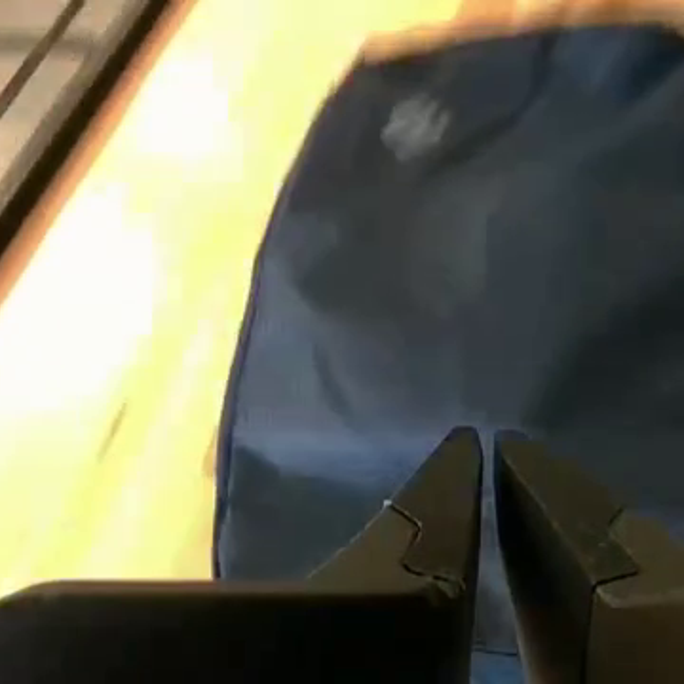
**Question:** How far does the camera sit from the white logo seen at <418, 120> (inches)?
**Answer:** 12.8 in

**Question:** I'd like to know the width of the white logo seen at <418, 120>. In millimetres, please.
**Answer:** 35 mm

